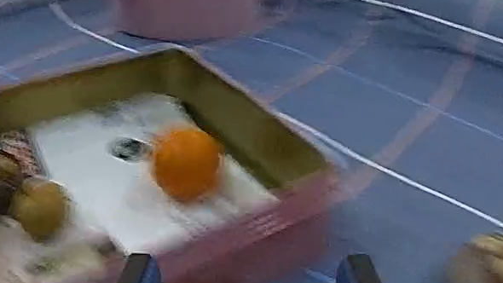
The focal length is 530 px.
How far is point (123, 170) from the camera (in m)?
0.28
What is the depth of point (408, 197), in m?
0.27
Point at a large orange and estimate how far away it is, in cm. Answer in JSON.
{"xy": [184, 151], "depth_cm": 24.8}
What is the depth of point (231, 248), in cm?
18.8
